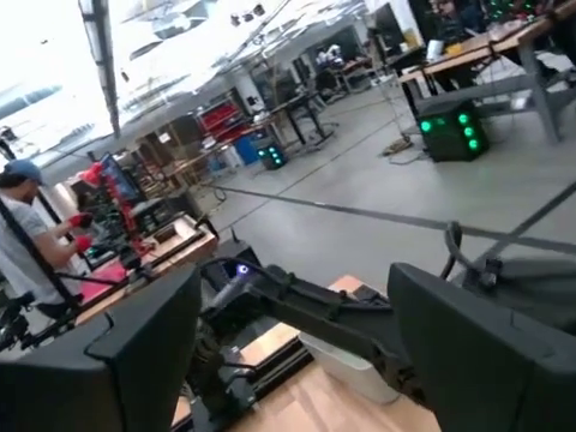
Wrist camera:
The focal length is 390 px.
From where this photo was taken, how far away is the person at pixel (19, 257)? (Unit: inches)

73.6 in

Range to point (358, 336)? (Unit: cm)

37.5 cm

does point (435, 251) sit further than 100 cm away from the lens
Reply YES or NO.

YES

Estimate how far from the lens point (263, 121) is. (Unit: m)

5.622 m

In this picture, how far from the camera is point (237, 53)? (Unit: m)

5.243 m

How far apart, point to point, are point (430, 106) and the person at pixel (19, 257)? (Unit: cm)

340.5 cm

